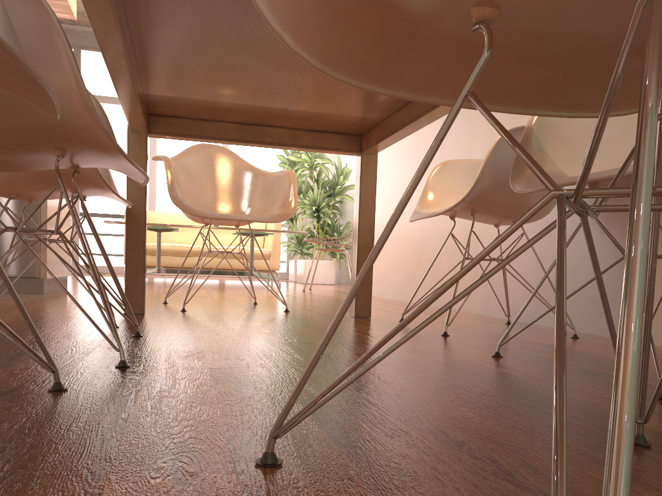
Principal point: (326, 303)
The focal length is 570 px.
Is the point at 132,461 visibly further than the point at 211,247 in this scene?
No

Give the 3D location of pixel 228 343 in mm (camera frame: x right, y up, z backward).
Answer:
(-265, -107, -1536)

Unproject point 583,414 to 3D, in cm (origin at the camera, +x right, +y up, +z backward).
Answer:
(40, -17, -88)

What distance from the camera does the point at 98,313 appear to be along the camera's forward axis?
2.24 meters

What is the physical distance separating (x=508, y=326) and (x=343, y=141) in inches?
41.0

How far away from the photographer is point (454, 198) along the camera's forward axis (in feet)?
7.85

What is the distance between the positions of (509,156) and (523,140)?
388 mm

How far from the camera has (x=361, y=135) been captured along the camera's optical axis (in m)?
2.45

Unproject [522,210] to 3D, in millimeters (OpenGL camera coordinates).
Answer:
(691, 327, -2014)

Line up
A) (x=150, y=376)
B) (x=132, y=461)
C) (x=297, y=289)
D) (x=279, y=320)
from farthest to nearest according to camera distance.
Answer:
(x=297, y=289) → (x=279, y=320) → (x=150, y=376) → (x=132, y=461)

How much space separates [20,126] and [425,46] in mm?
876

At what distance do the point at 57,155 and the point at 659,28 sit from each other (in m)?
1.19

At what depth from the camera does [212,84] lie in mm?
1828

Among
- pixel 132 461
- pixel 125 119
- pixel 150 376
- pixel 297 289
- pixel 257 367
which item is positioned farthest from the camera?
pixel 125 119

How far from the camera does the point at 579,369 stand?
52.3 inches

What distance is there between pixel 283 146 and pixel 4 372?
159 centimetres

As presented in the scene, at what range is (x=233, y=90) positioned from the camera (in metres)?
1.87

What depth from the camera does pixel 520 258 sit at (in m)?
2.62

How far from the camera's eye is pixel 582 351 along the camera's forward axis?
65.3 inches

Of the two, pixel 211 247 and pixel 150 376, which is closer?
pixel 150 376

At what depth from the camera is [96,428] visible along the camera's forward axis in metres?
0.72

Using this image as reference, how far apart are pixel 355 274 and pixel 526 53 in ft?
6.27
